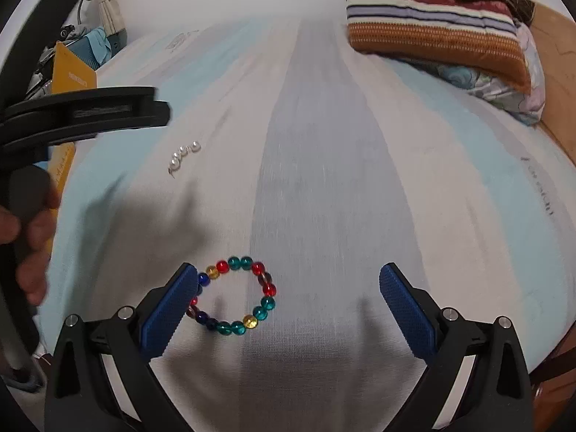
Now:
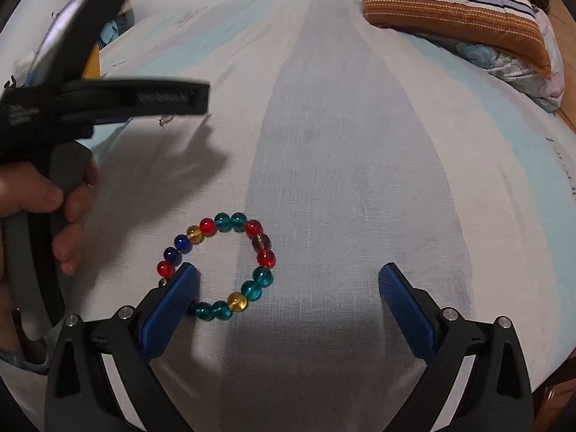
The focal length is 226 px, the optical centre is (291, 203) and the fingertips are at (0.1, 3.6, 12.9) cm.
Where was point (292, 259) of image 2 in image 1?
[287, 290]
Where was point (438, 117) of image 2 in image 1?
[411, 156]
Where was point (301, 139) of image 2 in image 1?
[292, 188]
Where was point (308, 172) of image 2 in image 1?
[298, 218]
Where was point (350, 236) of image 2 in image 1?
[332, 272]
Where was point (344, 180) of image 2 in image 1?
[328, 225]
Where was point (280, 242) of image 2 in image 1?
[279, 278]
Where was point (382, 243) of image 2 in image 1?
[357, 276]
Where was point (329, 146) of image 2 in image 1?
[315, 194]
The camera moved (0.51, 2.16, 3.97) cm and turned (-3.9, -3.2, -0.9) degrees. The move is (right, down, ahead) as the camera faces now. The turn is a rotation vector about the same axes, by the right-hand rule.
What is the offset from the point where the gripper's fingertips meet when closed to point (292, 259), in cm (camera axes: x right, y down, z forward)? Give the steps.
Match in image 1: (287, 290)
Lens distortion: too large to triangulate
Depth: about 11.7 cm
Right of the camera = (x - centre x) * depth / focal length = (292 - 291) * 11.7 / 226 = 0.1 cm
Down from the camera = (y - centre y) * depth / focal length = (259 - 203) * 11.7 / 226 = 2.9 cm
Offset = (right, down, depth) - fingertips = (0.1, 2.9, 11.7) - (0.1, 3.6, 12.9) = (0.0, -0.7, -1.2) cm
Would closing now pinch that exact spot? yes
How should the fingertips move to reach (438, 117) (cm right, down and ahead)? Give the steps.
Match in image 1: (411, 156)
Lens distortion: too large to triangulate
Depth: about 19.3 cm
Right of the camera: about 15.8 cm
Down from the camera: about -9.3 cm
Offset = (right, down, depth) - fingertips = (15.8, -9.3, 19.3) - (0.1, 3.6, 12.9) = (15.7, -12.9, 6.4) cm
Would closing now pinch that exact spot? no
